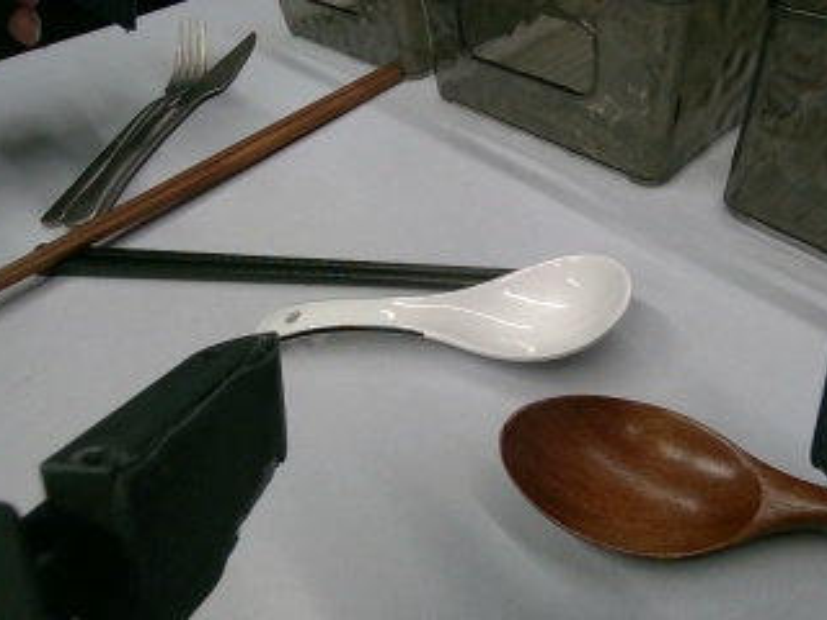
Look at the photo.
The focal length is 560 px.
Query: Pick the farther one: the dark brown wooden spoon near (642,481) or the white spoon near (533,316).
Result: The white spoon.
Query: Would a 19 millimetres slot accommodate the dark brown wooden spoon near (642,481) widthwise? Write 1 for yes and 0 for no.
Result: 0
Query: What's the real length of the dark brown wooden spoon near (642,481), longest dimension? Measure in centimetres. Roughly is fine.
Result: Roughly 7 centimetres.
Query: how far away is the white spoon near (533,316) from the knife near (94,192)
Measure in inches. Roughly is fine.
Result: Roughly 10 inches.
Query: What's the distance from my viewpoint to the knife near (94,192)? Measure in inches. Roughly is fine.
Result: Roughly 11 inches.
